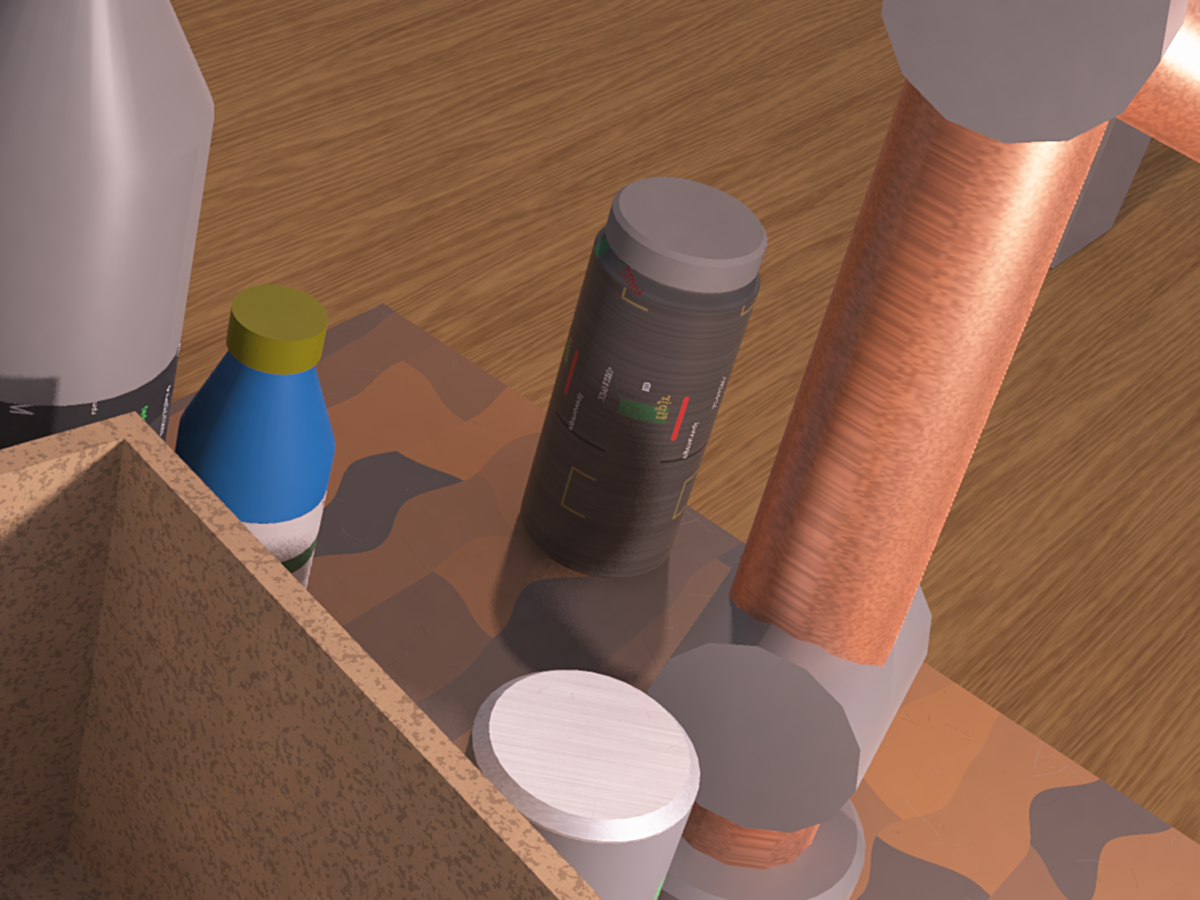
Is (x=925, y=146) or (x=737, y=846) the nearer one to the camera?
(x=925, y=146)

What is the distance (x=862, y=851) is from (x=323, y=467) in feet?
0.728

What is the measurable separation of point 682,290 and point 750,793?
0.196m

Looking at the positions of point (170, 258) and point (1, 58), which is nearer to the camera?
point (1, 58)

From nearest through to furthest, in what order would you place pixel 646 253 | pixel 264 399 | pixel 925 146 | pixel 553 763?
pixel 925 146, pixel 553 763, pixel 264 399, pixel 646 253

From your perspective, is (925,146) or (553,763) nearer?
(925,146)

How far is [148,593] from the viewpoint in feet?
1.983

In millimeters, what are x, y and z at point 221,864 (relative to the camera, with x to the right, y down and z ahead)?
(-107, 117, 615)

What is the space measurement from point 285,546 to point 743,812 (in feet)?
0.557

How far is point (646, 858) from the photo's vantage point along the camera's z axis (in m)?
0.600

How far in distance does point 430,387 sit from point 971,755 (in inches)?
11.02

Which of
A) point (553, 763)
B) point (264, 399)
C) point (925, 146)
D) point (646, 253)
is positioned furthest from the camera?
point (646, 253)

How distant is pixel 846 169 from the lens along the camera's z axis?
9.750ft

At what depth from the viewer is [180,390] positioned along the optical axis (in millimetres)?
2231

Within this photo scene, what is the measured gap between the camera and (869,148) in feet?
9.970

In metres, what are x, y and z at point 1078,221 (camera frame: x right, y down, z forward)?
(0.630, -0.301, 2.858)

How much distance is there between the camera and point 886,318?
58.8cm

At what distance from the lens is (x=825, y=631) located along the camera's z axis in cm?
64.7

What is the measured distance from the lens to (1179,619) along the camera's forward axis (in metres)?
2.330

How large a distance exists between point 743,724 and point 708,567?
227 millimetres

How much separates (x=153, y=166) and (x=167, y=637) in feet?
0.425

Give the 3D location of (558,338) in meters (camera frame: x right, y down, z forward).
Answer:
(-0.047, -0.127, 2.473)

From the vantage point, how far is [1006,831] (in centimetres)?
80.3
